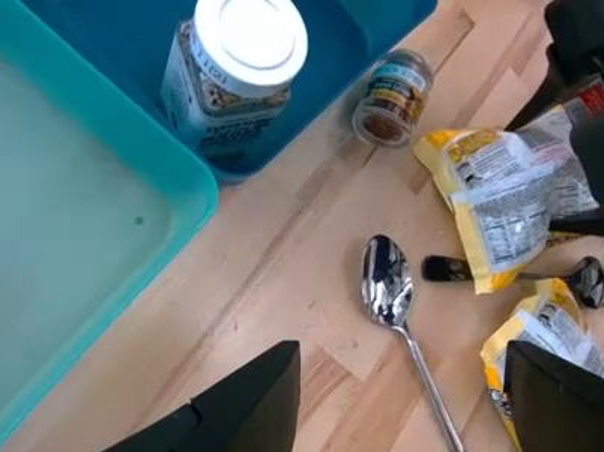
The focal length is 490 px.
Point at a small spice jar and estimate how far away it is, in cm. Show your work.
Pixel: (391, 105)
Endpoints: (375, 143), (412, 52)
Apparent span = √((412 − 375)² + (143 − 52)²) = 98 px
Physical span ≈ 6.2 cm
Distance = focal length × physical span ÷ apparent span = 490 × 6.2 ÷ 98 = 31.0 cm
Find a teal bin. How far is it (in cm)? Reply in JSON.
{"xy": [47, 194], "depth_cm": 24.5}
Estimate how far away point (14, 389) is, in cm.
23.2
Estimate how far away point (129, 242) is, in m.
0.261
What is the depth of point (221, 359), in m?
0.278
